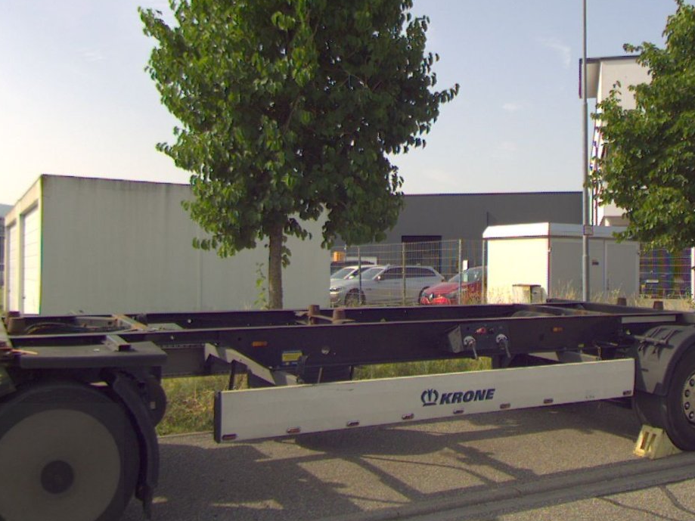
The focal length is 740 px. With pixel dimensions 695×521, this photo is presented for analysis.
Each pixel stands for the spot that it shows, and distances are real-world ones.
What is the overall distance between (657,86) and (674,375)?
6.22 metres

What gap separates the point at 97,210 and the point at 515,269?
9.08m

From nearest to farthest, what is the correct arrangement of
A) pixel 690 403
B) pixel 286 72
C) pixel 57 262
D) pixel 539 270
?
pixel 690 403
pixel 286 72
pixel 57 262
pixel 539 270

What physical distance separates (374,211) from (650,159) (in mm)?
5207

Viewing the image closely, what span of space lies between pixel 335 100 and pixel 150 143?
2024 millimetres

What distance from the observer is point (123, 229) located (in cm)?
1473

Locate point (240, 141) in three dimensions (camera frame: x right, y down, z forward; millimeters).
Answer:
(-1073, -1148, 7556)

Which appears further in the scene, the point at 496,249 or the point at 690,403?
the point at 496,249

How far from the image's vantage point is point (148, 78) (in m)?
8.48

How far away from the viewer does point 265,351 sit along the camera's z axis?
5074 millimetres

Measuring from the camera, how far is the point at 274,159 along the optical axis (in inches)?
288

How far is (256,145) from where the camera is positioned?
7.68 meters

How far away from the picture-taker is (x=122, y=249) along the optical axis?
580 inches

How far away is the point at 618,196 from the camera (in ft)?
37.8

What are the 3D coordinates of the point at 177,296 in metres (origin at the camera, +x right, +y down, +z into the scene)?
(-3.44, 0.69, 15.20)

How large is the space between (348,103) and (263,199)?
1276 millimetres

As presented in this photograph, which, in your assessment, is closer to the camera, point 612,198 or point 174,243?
point 612,198

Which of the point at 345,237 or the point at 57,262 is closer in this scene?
the point at 345,237

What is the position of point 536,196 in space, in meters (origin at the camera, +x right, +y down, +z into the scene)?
(17.71, -5.78, 69.10)

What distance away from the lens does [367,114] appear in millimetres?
7612

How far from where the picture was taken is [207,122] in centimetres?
761

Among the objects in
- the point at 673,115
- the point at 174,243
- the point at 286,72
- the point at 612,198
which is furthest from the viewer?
the point at 174,243

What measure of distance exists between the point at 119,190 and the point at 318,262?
14.6 ft
